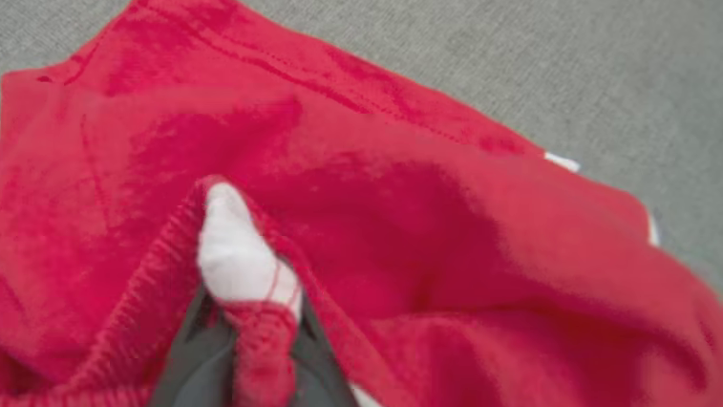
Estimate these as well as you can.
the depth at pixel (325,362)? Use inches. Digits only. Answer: 2.8
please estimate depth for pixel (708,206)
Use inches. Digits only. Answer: 7.4
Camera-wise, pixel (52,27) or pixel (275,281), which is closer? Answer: pixel (275,281)
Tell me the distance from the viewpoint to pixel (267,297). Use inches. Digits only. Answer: 2.9
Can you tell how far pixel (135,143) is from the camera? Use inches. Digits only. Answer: 3.7
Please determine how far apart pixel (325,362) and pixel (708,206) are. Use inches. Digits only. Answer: 6.8
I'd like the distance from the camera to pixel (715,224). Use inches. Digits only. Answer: 7.4
